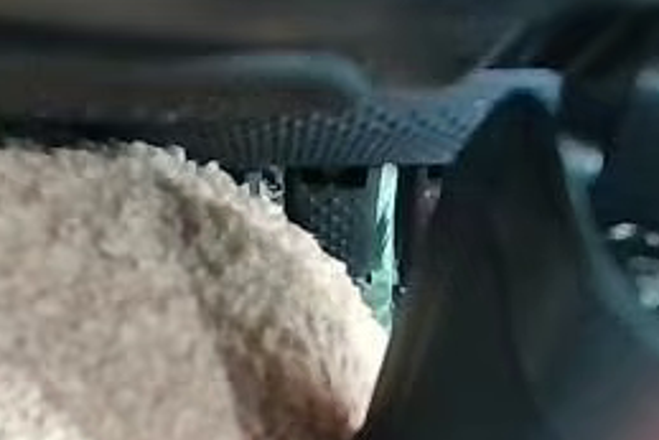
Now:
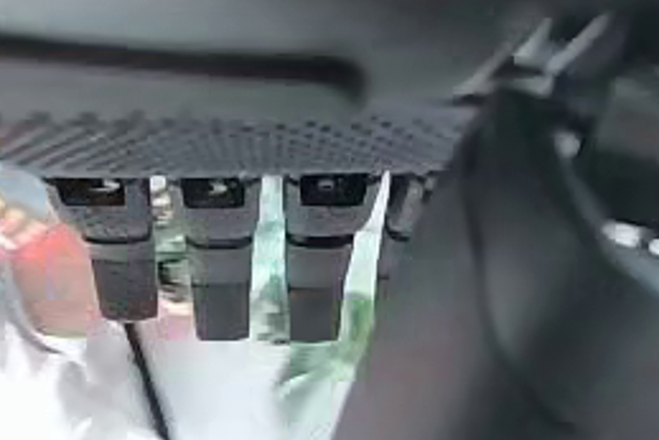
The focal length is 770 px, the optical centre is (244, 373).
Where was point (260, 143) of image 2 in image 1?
on the gripper
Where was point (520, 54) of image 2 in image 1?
on the gripper
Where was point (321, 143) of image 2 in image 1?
on the gripper
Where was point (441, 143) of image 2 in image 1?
on the gripper
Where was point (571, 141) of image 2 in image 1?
on the gripper
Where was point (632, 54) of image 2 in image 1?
on the gripper
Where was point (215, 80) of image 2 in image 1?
on the gripper
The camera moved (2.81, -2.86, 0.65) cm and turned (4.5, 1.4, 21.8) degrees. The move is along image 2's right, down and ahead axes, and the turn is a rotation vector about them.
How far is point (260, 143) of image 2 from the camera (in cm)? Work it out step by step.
In image 1: it moves with the camera, so can't triangulate
Estimated depth ≈ 7.3 cm
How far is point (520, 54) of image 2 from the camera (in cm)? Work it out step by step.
In image 1: it moves with the camera, so can't triangulate
Estimated depth ≈ 5.1 cm
